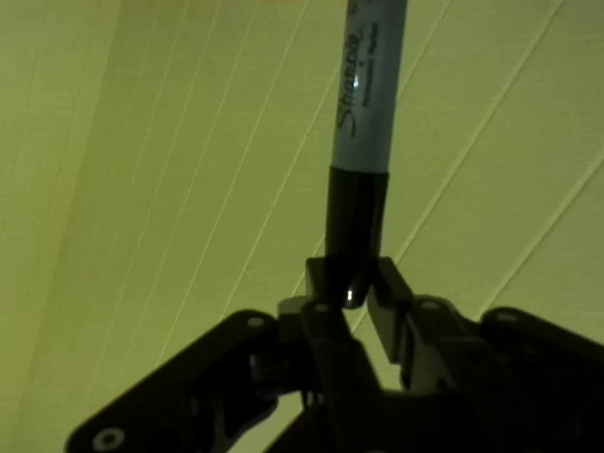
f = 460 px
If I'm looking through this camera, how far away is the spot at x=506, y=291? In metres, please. About 0.323 metres
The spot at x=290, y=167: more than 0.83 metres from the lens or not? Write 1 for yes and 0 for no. 0
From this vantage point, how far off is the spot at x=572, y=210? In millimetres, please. About 299 millimetres
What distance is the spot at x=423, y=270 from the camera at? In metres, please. About 0.366 metres
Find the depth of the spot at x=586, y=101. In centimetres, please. About 29.4 centimetres
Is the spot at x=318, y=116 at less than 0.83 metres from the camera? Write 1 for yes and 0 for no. 1
